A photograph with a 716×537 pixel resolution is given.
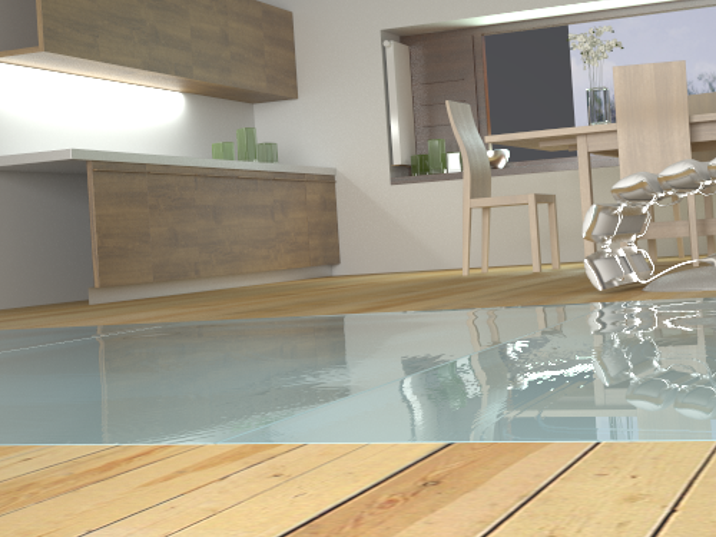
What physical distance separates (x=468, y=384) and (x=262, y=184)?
6595 mm

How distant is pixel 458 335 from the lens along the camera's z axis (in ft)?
9.28

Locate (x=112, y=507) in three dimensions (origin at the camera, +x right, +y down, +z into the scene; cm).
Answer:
(-22, 21, 114)

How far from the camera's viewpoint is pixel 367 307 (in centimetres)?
441

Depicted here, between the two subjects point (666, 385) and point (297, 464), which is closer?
point (297, 464)

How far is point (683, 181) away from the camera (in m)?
4.02

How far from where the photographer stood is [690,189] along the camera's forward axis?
13.9 ft

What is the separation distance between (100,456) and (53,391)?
80 centimetres

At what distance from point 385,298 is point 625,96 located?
6.53 ft

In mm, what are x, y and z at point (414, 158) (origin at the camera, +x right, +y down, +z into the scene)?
(419, -815, 9338)

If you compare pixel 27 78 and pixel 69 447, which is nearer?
pixel 69 447

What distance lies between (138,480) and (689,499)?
55cm

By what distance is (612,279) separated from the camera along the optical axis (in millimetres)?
4162

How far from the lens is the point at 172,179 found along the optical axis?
289 inches

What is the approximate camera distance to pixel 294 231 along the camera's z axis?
879 centimetres

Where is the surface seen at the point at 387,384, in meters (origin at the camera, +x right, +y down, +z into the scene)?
(0.05, 0.18, 1.96)

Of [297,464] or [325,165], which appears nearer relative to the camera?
[297,464]

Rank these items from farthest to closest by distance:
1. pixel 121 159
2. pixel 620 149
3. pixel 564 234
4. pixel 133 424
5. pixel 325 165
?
1. pixel 325 165
2. pixel 564 234
3. pixel 121 159
4. pixel 620 149
5. pixel 133 424

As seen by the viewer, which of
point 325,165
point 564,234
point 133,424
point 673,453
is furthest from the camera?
point 325,165

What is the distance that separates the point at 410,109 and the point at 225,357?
7.01 metres

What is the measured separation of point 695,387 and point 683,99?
15.7 feet

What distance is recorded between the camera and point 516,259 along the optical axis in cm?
895

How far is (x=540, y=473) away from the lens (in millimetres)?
1154
